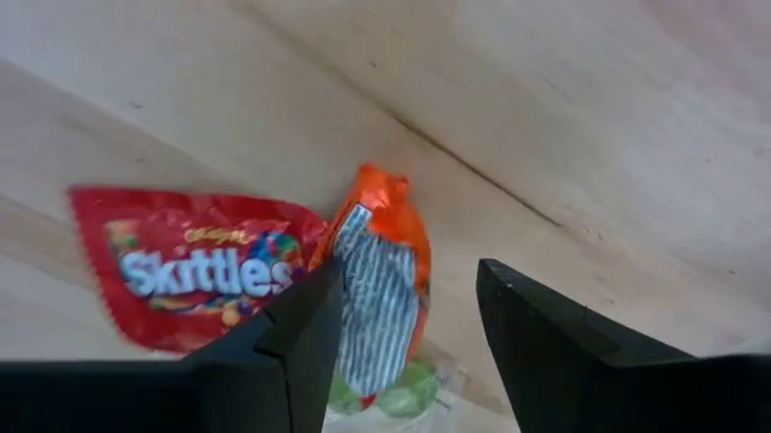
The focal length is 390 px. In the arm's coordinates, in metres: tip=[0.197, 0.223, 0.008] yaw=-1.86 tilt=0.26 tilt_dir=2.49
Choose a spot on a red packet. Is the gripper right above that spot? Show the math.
Red packet: at (196, 254)
Going straight down, the gripper lands at: (420, 280)
Gap right in the image ~ -0.064 m
Gap up in the image ~ 0.005 m
Image right, in the arm's axes = (cos(yaw), sin(yaw)) = (cos(-1.86), sin(-1.86)) = (-0.285, -0.958)
Image up, in the arm's axes = (-sin(yaw), cos(yaw)) = (0.958, -0.285)
Move = gap right * image right + gap up * image up = -0.064 * (-0.285, -0.958) + 0.005 * (0.958, -0.285) = (0.023, 0.060) m
Goal = tip + move = (0.197, 0.223) + (0.023, 0.060) = (0.220, 0.283) m
Distance to move = sqrt(0.023**2 + 0.060**2) = 0.064 m
Lined up (within 0.02 m)? 0.064 >= 0.02, so no
